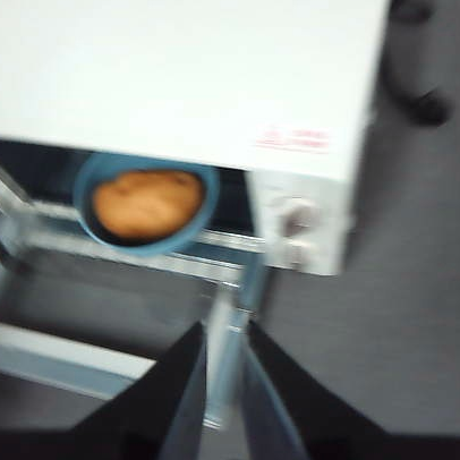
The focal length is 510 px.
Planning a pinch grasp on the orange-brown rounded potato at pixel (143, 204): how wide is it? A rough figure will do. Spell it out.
Six centimetres.
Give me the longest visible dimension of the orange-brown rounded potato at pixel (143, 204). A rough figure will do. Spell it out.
Nine centimetres.
